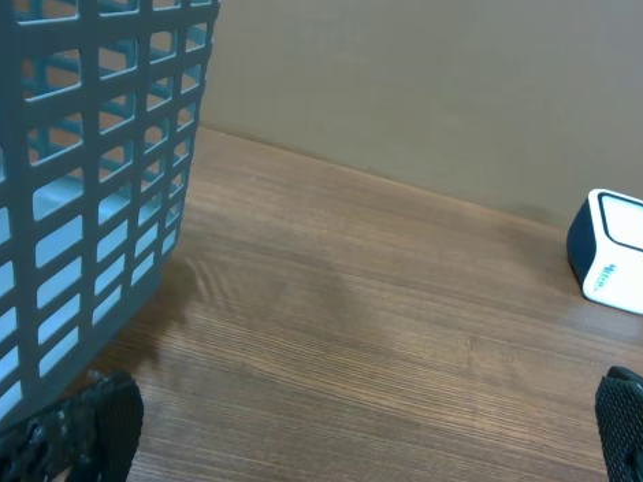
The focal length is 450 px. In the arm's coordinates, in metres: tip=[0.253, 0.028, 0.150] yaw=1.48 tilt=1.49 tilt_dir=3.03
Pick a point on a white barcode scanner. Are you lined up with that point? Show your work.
White barcode scanner: pixel (621, 260)
Where the gripper would land if it went straight down: below the picture
Offset right in the picture ≈ 0.294 m
Offset up in the picture ≈ 0.313 m
Picture right, in the arm's axes = (cos(yaw), sin(yaw)) = (cos(1.48), sin(1.48)) = (0.091, 0.996)
Picture up, in the arm's axes = (-sin(yaw), cos(yaw)) = (-0.996, 0.091)
Move = offset right × picture right + offset up × picture up = 0.294 × (0.091, 0.996) + 0.313 × (-0.996, 0.091) = (-0.285, 0.321) m
Goal = tip + move = (0.253, 0.028) + (-0.285, 0.321) = (-0.032, 0.349) m
Distance to move = √((-0.285)² + 0.321²) = 0.429 m
Lined up (within 0.02 m)? 0.429 ≥ 0.02, so no
